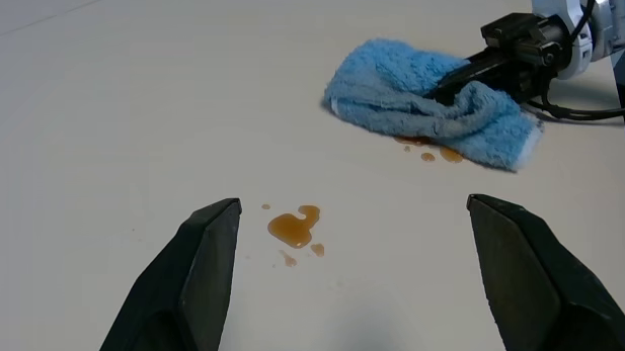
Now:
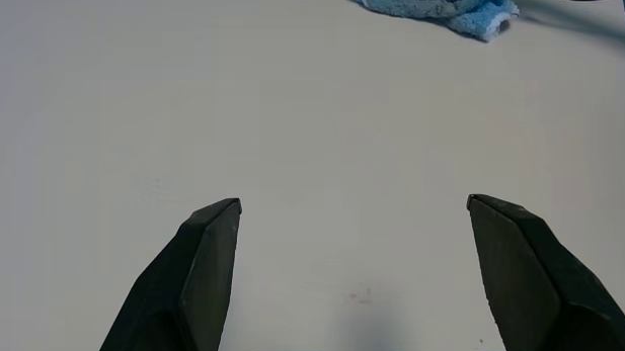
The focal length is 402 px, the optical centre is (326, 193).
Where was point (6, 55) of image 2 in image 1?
[20, 91]
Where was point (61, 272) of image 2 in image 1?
[76, 315]
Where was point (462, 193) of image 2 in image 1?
hidden
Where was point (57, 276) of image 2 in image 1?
[72, 320]
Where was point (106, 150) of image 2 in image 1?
[121, 186]
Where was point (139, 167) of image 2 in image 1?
[154, 203]
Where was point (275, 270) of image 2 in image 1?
[297, 310]
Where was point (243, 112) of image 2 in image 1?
[257, 146]
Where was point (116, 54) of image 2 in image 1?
[129, 88]
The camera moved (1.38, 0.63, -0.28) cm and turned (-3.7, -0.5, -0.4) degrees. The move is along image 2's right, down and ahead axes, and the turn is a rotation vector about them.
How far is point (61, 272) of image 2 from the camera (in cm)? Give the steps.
Match in image 1: (76, 315)
Lens distortion: small
Corrected for the turn = (76, 315) rotated by (3.7, 0.5, 0.4) degrees = (84, 285)
Shift in x = 84 - 61 = 23 px
Pixels from centre = 84 - 326 = -242 px
Depth = (focal length · move right - pixels from centre · move ahead) / shift = (402 · 1.38 - (-242) · (-0.28)) / 23 = (554.76 - 67.76) / 23 = 487 / 23 = 21.2 cm
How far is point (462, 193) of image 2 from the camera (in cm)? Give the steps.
Match in image 1: hidden, so can't triangulate
Depth ≈ 27.3 cm
